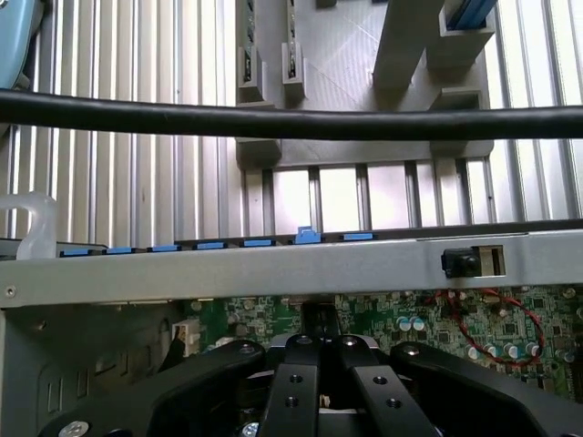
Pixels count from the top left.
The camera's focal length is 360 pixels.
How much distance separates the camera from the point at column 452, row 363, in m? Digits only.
0.099
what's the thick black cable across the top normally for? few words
carrying power or signals
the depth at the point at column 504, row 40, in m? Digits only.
0.298
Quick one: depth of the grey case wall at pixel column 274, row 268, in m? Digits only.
0.123
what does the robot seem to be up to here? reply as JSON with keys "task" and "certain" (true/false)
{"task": "working on the inside of an open electronics chassis, maybe assembly or disassembly", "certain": false}
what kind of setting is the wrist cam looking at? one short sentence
It's looking into an open metal electronics chassis with a green circuit board inside.
